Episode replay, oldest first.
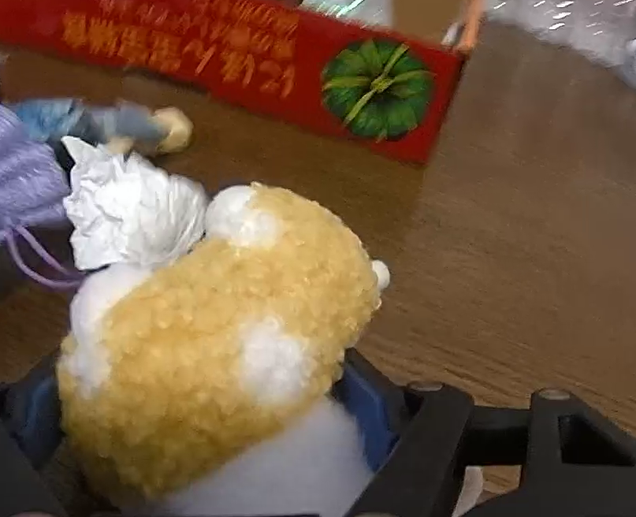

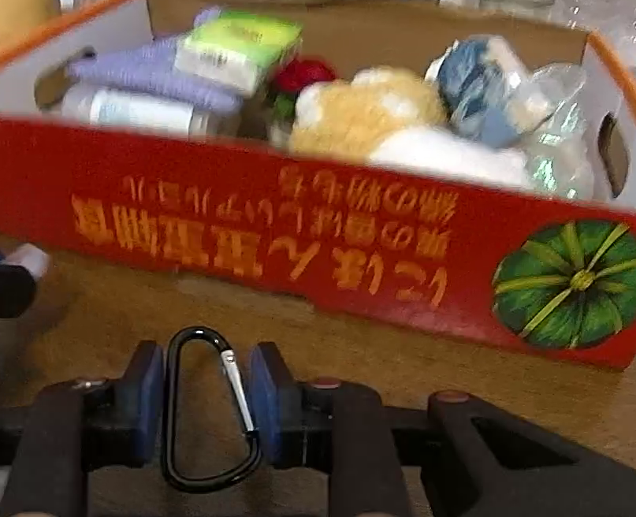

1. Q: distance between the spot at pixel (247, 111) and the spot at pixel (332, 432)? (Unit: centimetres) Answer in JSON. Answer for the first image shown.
{"answer_cm": 24.8}
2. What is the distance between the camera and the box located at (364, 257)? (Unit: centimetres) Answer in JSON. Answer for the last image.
{"answer_cm": 20.5}
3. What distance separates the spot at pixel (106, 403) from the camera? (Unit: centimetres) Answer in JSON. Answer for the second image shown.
{"answer_cm": 9.5}
